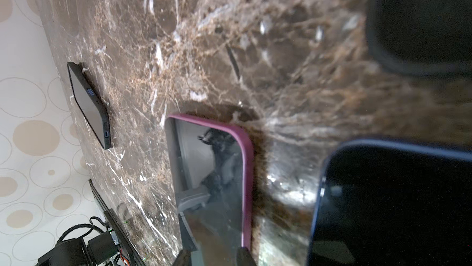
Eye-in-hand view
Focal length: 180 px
Q1. If I stand where the camera is, which way do I move my hand to go from the blue-rimmed phone at column 392, row 224 to the purple-rimmed phone at column 216, row 177, left or right?
A1. left

Q2. To move the blue-rimmed phone at column 392, row 224 farther from the frame's centre, would a left or right pan of the camera help?
A2. left

Q3. Would a student be correct in claiming the camera is closer to the blue-rimmed phone at column 392, row 224 than to the purple-rimmed phone at column 216, row 177?
A3. yes

